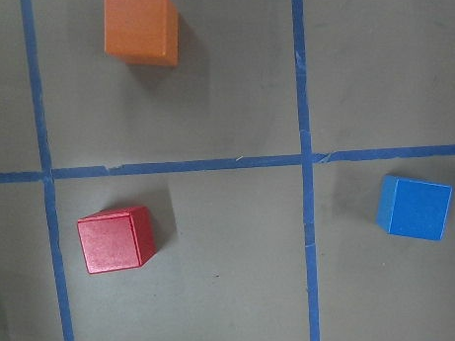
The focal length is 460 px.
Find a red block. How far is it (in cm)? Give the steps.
Location: (117, 237)
Endpoints: (82, 245), (152, 233)
Size in the image = sqrt((152 - 82)^2 + (245 - 233)^2) = 71 px
Physical size ≈ 6.3 cm
Distance from the camera = focal length * physical size / size in the image = 460 * 6.3 / 71 = 40.8 cm
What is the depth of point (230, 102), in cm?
42.3
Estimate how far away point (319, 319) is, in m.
0.460
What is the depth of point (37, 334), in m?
0.455
